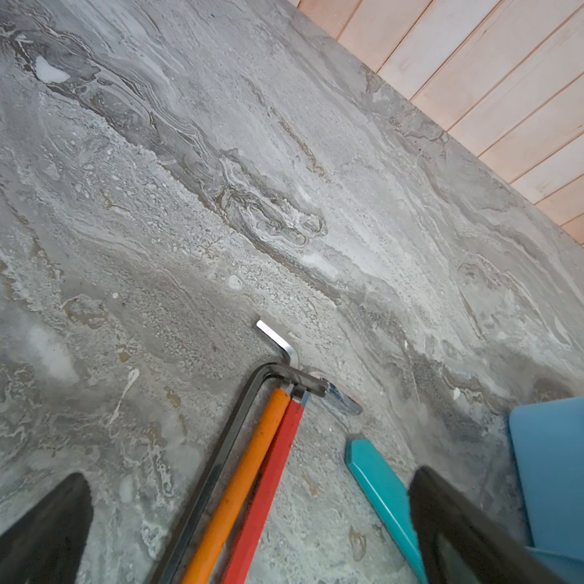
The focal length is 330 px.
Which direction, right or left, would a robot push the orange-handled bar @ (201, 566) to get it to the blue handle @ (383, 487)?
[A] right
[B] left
[A] right
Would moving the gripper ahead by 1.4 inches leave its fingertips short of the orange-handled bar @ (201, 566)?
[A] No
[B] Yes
[A] No
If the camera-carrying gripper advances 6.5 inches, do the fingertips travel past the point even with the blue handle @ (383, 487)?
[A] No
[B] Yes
[B] Yes
